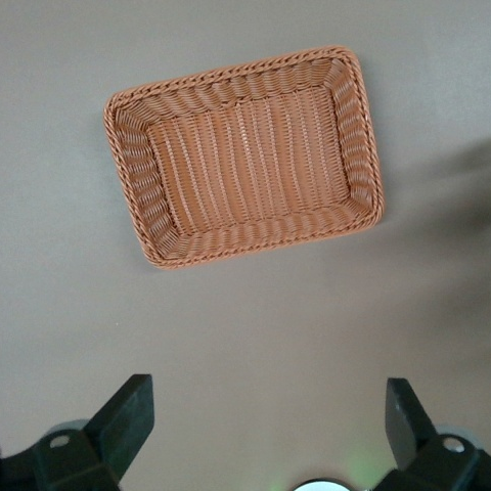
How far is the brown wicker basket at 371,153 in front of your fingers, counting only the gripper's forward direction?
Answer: 384 mm
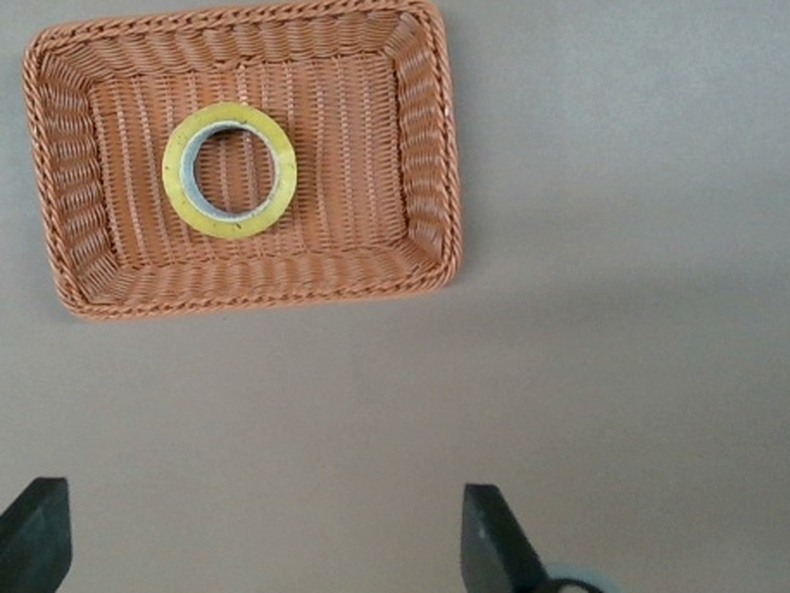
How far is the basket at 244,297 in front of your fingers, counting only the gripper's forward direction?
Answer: 405 mm
